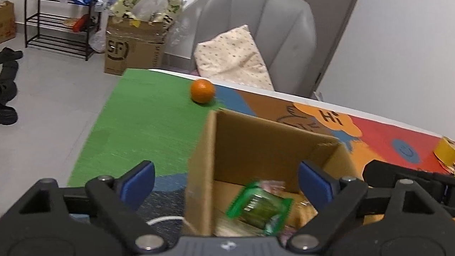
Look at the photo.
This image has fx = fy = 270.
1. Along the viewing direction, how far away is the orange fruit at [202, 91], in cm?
44.3 cm
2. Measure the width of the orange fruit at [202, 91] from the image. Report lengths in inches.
1.7 in
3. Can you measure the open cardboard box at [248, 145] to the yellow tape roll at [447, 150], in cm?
63.1 cm
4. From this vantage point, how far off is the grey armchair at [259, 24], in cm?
106.1 cm
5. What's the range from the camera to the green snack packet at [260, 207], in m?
0.233 m
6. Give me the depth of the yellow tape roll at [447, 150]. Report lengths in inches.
20.9 in
